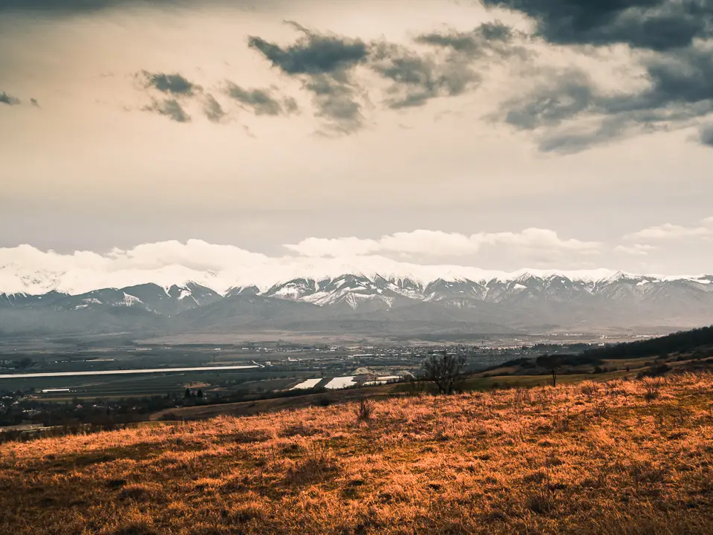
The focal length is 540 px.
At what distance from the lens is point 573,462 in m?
18.0

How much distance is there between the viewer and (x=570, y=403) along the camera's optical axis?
30608 mm

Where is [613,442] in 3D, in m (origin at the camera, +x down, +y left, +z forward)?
(6.63, -9.72, 20.03)

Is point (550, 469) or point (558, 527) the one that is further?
point (550, 469)

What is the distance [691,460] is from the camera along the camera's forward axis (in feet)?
54.7

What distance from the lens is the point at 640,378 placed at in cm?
4473

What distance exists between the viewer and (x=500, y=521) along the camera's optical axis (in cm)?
1336

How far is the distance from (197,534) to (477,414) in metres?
19.8

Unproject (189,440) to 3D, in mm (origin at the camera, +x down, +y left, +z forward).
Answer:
(9142, 8822, 28497)

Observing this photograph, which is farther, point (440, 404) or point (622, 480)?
point (440, 404)

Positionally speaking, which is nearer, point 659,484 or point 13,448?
point 659,484

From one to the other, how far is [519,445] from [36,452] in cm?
2308

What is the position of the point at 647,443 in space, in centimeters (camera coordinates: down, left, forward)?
(646, -1068, 1938)

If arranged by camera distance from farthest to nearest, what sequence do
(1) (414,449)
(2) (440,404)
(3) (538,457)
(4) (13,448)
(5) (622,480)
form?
(2) (440,404) → (4) (13,448) → (1) (414,449) → (3) (538,457) → (5) (622,480)

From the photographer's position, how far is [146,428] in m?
36.1

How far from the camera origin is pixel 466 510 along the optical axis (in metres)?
14.5

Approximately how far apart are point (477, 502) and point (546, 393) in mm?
23997

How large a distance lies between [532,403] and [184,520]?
2301cm

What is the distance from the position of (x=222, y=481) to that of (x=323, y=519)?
608 centimetres

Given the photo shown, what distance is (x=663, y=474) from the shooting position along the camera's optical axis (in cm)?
1562

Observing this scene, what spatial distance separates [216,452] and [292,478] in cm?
680

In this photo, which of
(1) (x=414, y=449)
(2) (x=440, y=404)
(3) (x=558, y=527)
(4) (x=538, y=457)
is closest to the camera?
(3) (x=558, y=527)

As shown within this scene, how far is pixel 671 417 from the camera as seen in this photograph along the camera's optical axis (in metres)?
23.4
